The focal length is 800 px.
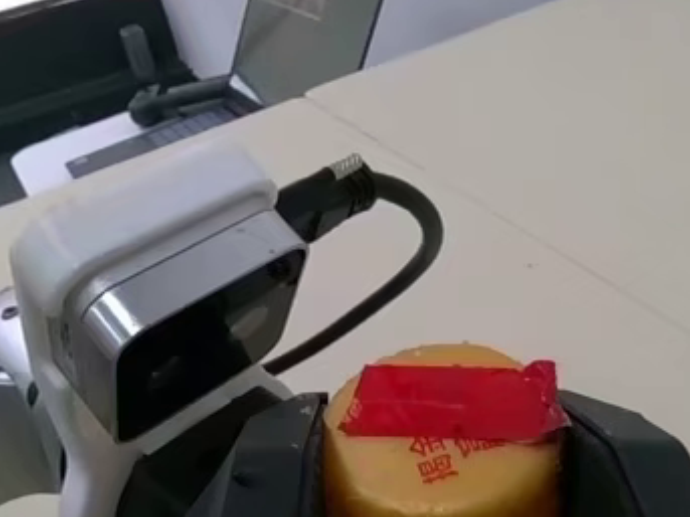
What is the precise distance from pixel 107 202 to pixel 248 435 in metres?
0.07

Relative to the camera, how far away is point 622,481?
70mm

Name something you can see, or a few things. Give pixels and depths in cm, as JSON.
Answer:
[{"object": "cap", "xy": [437, 483], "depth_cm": 8.2}]

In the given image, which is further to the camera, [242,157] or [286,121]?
[286,121]

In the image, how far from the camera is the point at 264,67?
3.321 feet

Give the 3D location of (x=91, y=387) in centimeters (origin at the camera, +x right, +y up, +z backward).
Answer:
(-4.4, -2.2, -13.6)

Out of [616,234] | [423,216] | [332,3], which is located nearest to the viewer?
[423,216]

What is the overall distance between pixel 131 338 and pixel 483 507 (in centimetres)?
6.4

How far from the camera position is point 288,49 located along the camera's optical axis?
3.200ft

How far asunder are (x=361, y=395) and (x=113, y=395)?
6.0 cm

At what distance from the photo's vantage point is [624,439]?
0.243ft

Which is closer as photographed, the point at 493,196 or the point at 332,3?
the point at 493,196

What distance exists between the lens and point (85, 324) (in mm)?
125

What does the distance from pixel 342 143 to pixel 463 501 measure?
1.853 feet

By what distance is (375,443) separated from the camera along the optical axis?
86mm

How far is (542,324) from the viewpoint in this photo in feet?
1.33

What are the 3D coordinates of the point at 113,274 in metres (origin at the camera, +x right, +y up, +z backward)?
(-0.037, -0.003, -0.127)

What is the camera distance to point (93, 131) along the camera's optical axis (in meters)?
1.08
